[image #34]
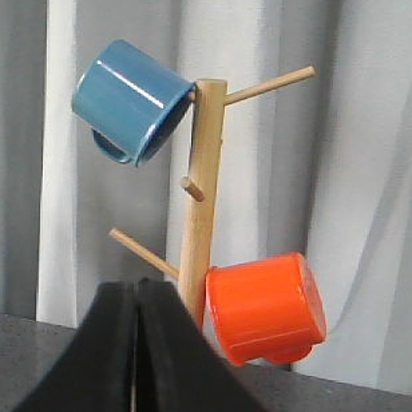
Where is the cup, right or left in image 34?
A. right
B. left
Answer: B.
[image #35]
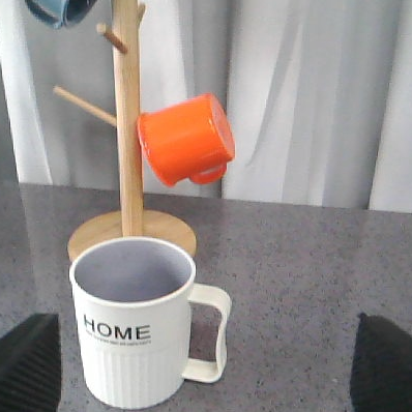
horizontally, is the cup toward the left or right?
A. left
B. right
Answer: A.
